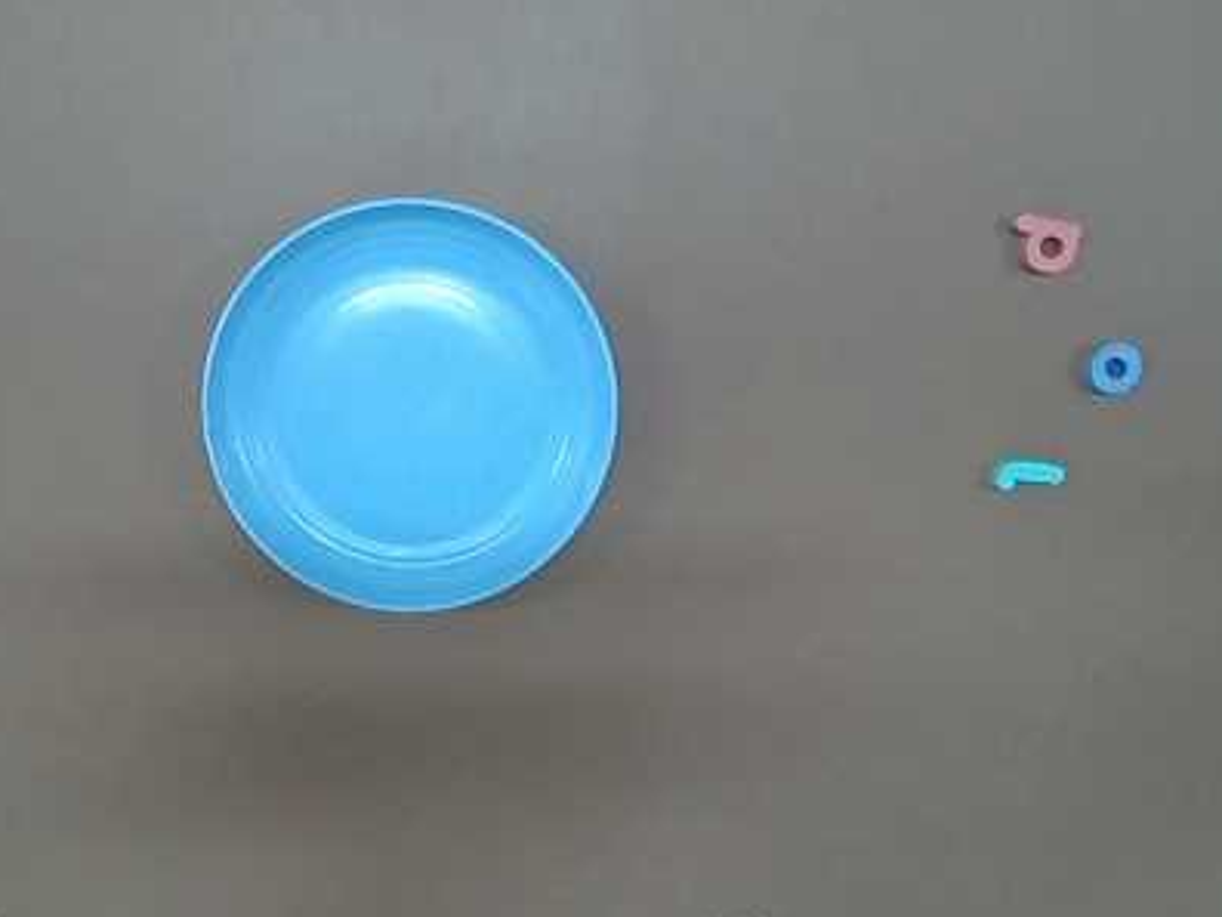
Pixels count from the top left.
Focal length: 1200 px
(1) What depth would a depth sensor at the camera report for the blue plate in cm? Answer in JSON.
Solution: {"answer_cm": 58.8}
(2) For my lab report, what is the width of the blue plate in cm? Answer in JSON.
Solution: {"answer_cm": 19.9}
